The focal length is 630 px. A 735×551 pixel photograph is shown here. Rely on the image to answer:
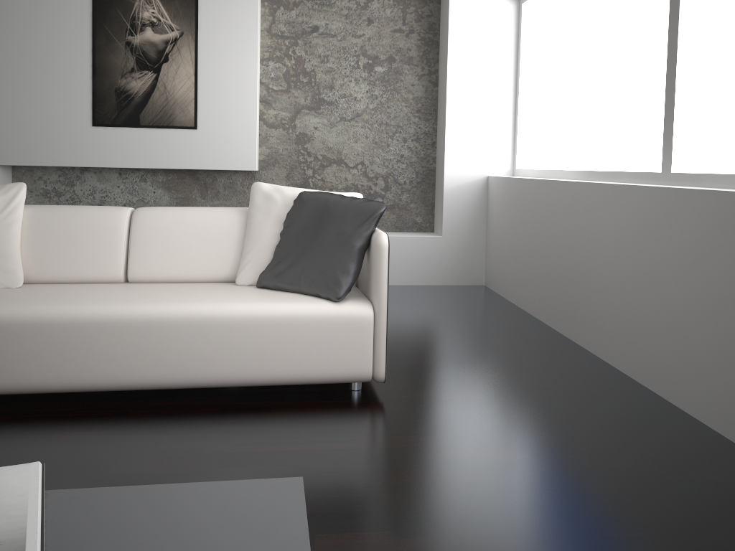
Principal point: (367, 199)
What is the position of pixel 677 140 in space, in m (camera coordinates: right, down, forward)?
(1.43, -0.27, 2.92)

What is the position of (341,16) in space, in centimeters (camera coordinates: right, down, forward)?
(-21, -147, 505)

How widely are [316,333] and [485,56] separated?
3.16 metres

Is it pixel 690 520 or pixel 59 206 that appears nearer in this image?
pixel 690 520

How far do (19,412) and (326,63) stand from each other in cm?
345

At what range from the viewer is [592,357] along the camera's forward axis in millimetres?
3151

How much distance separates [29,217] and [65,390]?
93 centimetres

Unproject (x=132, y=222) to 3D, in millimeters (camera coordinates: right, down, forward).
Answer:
(-1100, 108, 2958)

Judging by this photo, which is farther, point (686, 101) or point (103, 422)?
point (686, 101)

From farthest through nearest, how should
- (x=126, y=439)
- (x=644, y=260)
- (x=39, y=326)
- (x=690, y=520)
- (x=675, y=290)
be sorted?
(x=644, y=260)
(x=675, y=290)
(x=39, y=326)
(x=126, y=439)
(x=690, y=520)

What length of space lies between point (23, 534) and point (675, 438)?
205 centimetres

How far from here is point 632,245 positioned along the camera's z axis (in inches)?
113

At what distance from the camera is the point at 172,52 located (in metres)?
4.64

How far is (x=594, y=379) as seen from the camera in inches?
111

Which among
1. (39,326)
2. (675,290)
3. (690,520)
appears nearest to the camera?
(690,520)

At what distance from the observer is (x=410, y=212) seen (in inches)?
205

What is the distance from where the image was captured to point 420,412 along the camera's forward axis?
240 cm

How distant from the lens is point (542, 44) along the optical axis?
16.3ft

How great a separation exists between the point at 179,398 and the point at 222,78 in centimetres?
280

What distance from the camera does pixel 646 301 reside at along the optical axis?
2.75 meters

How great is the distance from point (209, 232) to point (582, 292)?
1949 mm

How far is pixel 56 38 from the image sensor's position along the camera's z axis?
14.9 ft

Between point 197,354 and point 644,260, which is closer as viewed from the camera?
point 197,354
